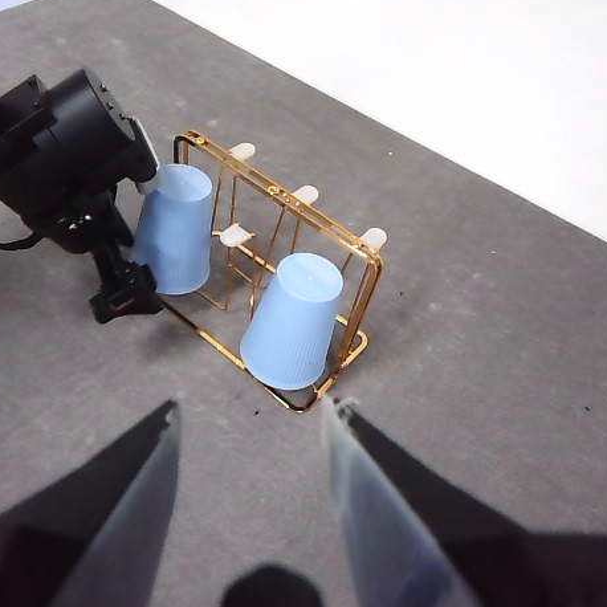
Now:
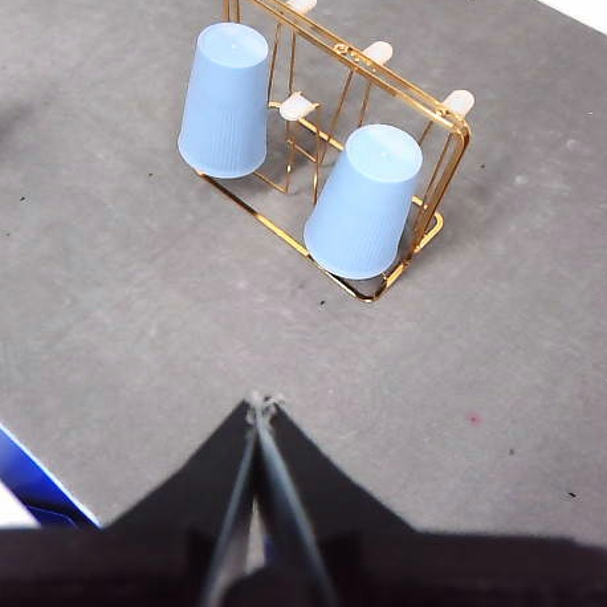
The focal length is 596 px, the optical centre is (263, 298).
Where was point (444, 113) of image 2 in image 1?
[360, 246]
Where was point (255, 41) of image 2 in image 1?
[200, 180]
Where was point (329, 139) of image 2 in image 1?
[265, 264]
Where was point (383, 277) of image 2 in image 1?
[313, 390]
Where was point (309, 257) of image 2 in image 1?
[245, 370]
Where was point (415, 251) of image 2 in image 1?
[342, 366]
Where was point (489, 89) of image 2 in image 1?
[406, 229]
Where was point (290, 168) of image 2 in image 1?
[230, 289]
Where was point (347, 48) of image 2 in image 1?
[279, 190]
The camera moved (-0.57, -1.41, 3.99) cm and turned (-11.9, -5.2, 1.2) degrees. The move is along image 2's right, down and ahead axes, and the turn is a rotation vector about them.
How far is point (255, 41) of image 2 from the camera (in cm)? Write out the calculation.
Same point in image 1: (200, 180)
Lens distortion: small
Without the rotation = (200, 180) rotated by (11.9, 5.2, -1.2) degrees = (248, 46)
Disparity in x = 248 - 255 = -7 px, too small to triangulate
Depth ≈ 45.8 cm
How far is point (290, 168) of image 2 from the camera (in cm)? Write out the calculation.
Same point in image 1: (230, 289)
Lens distortion: small
Without the rotation = (230, 289) rotated by (11.9, 5.2, -1.2) degrees = (283, 163)
Disparity in x = 283 - 290 = -7 px, too small to triangulate
Depth ≈ 59.4 cm
